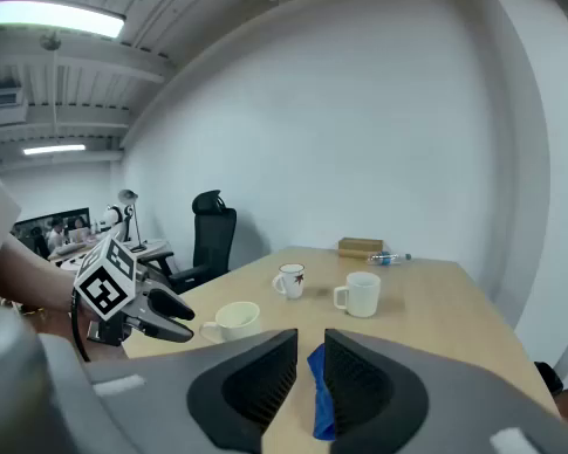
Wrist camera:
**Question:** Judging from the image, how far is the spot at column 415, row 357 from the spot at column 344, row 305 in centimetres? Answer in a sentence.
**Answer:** That's roughly 40.8cm.

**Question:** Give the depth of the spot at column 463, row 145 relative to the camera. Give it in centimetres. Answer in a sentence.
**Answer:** The camera is 55.8cm from the spot at column 463, row 145.

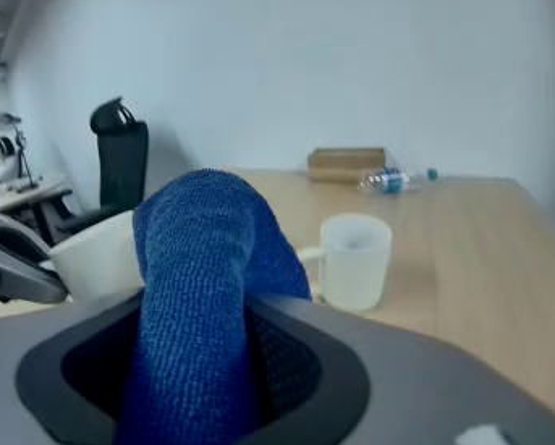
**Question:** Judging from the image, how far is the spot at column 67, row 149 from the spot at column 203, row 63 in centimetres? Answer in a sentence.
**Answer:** That's roughly 186.4cm.

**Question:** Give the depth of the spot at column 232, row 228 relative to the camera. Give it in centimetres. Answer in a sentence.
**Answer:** The camera is 10.7cm from the spot at column 232, row 228.

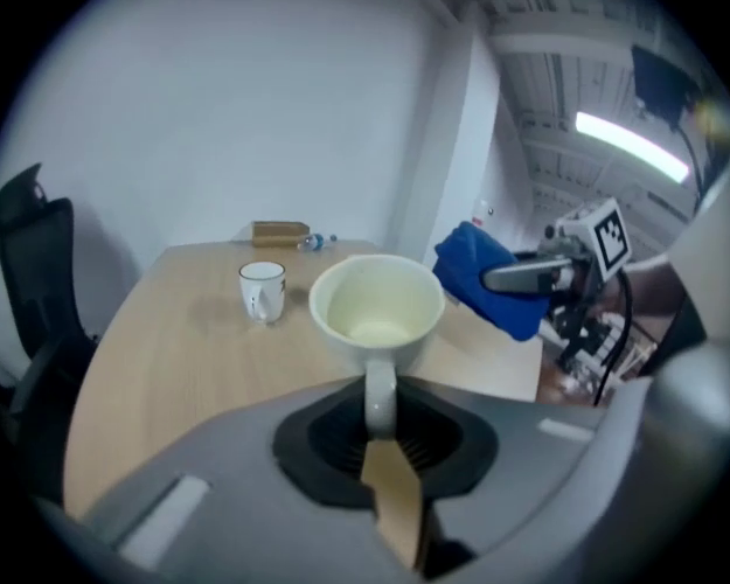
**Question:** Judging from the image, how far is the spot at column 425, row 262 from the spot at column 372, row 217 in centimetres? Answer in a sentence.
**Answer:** That's roughly 45.1cm.

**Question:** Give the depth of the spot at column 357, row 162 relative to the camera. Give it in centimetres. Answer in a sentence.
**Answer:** The camera is 77.4cm from the spot at column 357, row 162.

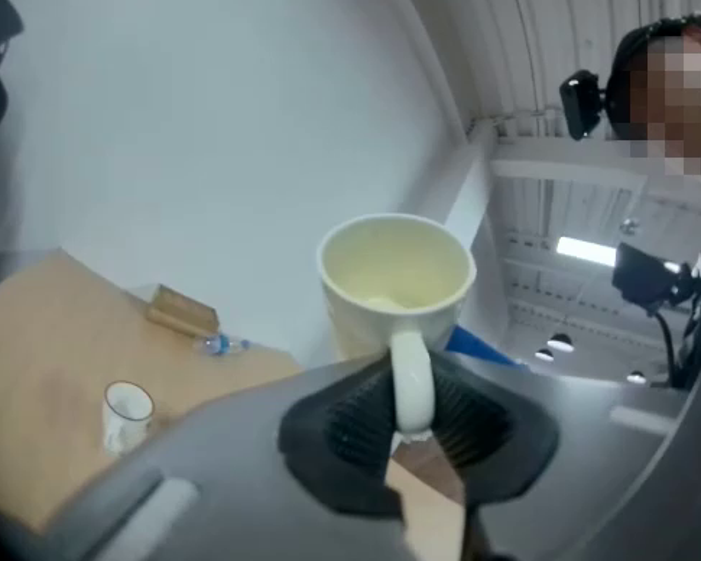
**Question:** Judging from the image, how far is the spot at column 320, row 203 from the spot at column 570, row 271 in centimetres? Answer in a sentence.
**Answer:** That's roughly 338.8cm.

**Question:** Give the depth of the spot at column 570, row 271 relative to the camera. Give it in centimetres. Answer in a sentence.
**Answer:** The camera is 210.6cm from the spot at column 570, row 271.

